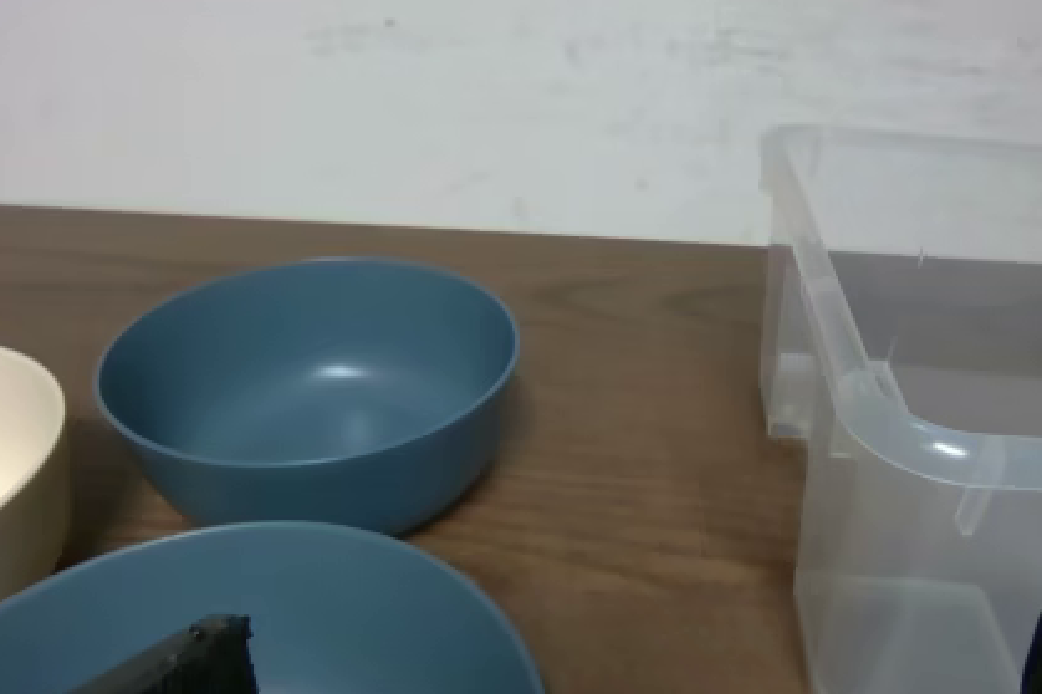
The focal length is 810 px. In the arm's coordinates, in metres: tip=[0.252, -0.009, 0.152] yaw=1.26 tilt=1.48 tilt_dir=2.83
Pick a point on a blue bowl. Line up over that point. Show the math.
Blue bowl: at (302, 386)
Spot straight below the gripper: below the image
Error right in the image ≈ -0.149 m
Error up in the image ≈ 0.276 m
Image right, in the arm's axes = (cos(yaw), sin(yaw)) = (cos(1.26), sin(1.26)) = (0.306, 0.952)
Image up, in the arm's axes = (-sin(yaw), cos(yaw)) = (-0.952, 0.306)
Move = error right × image right + error up × image up = -0.149 × (0.306, 0.952) + 0.276 × (-0.952, 0.306) = (-0.308, -0.057) m
New position = tip + move = (0.252, -0.009) + (-0.308, -0.057) = (-0.056, -0.066) m
Distance to move = √((-0.308)² + (-0.057)²) = 0.313 m
Lined up before the move (within 0.02 m)? 0.313 ≥ 0.02, so no
